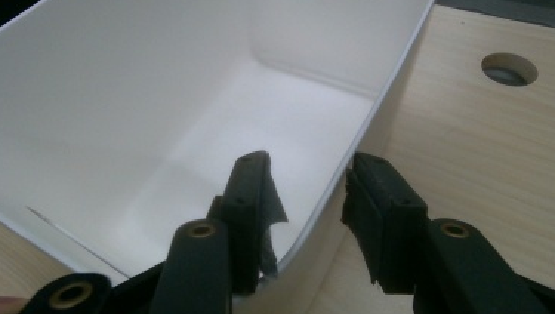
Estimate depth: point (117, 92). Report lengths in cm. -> Somewhere near 22.9 cm.
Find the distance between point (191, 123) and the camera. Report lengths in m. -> That's 0.292 m.
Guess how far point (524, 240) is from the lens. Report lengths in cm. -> 21.9 cm or so.
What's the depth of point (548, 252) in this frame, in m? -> Estimated at 0.214 m.
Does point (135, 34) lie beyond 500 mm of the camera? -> No
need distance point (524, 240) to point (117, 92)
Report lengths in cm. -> Estimated: 30.3 cm.
